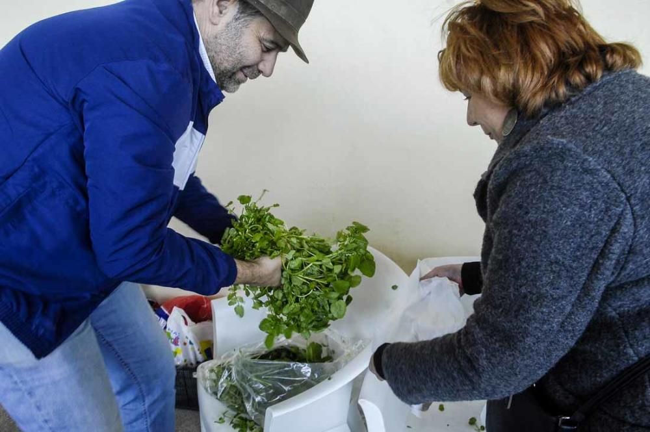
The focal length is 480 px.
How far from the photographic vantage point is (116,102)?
749 mm

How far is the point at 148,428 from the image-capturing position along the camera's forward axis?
1.33 m

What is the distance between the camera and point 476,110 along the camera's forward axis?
832 mm

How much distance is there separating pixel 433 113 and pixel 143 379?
1.29 meters

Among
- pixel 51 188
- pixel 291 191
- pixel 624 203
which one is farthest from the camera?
pixel 291 191

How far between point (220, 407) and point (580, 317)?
1.02 meters

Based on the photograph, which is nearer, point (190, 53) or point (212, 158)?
point (190, 53)

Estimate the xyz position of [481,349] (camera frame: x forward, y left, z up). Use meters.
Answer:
(0.70, -0.23, -0.19)

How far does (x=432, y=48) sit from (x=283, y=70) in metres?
0.55

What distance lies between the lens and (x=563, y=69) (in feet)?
2.31

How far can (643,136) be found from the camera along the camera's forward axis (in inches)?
24.4

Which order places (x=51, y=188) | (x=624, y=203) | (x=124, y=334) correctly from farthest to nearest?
(x=124, y=334)
(x=51, y=188)
(x=624, y=203)

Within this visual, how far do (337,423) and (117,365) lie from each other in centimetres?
57

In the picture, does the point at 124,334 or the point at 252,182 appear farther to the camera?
the point at 252,182

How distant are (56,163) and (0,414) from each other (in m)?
1.58

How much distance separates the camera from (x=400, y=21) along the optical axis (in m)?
1.67

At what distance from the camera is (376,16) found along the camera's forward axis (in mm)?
1681

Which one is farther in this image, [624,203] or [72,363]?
[72,363]

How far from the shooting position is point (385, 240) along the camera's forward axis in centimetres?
200

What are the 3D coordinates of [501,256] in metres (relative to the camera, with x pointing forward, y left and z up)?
(0.66, -0.24, -0.06)

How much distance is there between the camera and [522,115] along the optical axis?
2.43 feet

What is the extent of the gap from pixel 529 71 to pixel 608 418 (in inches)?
21.0

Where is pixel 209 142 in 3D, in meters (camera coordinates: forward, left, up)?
(2.00, 0.48, 0.30)
